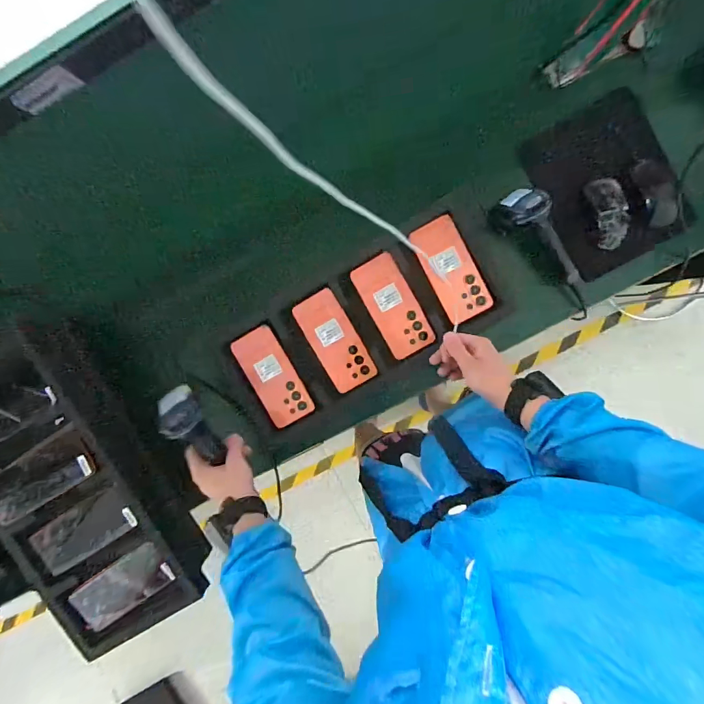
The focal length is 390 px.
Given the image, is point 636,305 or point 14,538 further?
point 636,305

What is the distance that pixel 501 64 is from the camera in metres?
0.554

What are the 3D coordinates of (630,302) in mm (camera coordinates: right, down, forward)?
(1029, -184, 1440)

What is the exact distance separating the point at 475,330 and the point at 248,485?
1.457 ft

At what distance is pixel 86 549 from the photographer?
64.2 cm

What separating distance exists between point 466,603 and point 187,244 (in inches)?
23.22

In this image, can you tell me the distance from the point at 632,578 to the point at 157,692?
2.278 m

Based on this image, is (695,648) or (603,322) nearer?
(695,648)

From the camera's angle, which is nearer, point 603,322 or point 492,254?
point 492,254

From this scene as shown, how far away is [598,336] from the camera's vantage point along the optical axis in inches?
58.06

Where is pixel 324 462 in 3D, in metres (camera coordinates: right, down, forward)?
(-0.108, 0.432, 1.516)

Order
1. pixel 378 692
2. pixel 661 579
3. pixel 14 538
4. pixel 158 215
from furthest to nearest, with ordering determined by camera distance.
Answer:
pixel 14 538, pixel 158 215, pixel 378 692, pixel 661 579

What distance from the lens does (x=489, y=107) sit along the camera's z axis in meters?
0.587

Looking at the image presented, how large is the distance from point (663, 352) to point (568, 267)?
115.6cm

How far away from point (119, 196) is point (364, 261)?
1.186 feet

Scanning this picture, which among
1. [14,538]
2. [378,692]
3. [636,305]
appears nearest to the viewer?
[378,692]

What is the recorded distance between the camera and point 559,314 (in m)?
0.673

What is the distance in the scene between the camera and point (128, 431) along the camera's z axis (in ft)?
2.011

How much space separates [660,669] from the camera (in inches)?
7.98

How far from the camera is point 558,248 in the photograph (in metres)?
0.639

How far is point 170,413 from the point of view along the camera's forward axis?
551 millimetres

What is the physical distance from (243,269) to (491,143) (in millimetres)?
445

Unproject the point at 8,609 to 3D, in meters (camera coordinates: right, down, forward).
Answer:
(-1.561, 1.168, 1.766)
